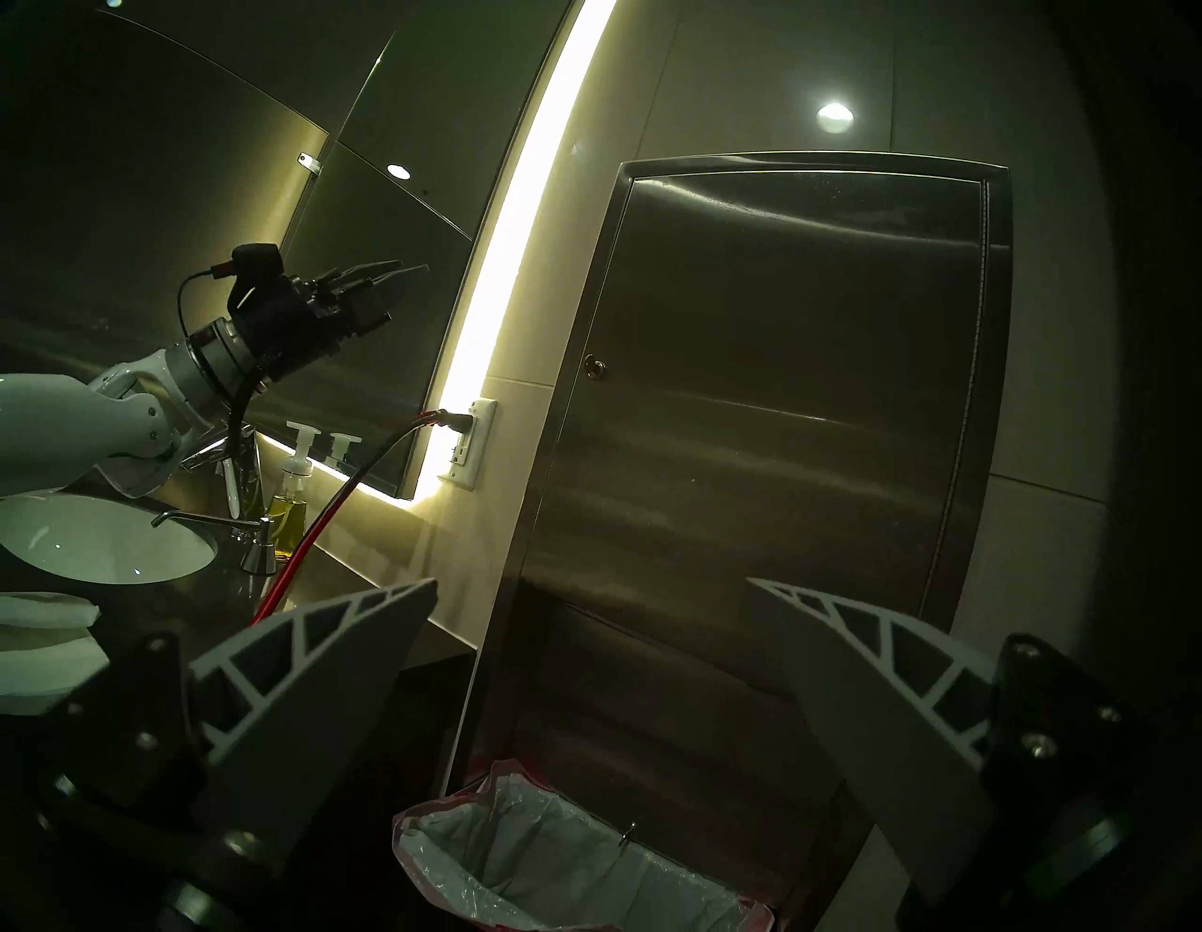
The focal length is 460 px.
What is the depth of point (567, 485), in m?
0.513
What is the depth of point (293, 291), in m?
0.365
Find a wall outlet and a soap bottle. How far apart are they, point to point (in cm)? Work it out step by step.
Wall outlet: at (469, 451), depth ~ 58.9 cm
Soap bottle: at (285, 509), depth ~ 63.2 cm
Offset in the image plane ~ 30.3 cm
Depth offset = 63.2 - 58.9 = 4.3 cm
Distance = sqrt(offset in the image plane**2 + depth offset**2) = sqrt(30.3**2 + 4.3**2) = 30.6 cm
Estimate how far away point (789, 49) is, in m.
0.463
